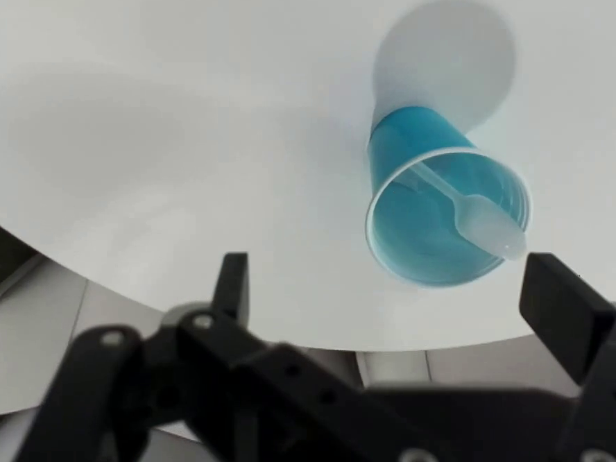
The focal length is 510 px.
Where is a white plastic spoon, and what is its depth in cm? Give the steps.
Location: (486, 225)
Edges: (456, 225), (479, 194)
Apparent size = sqrt((479 - 456)^2 + (225 - 194)^2) = 39 px
Actual size: about 2.5 cm
Distance from the camera = focal length * actual size / apparent size = 510 * 2.5 / 39 = 32.7 cm
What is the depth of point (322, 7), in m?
0.35
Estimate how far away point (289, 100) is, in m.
0.38
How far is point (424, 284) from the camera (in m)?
0.30
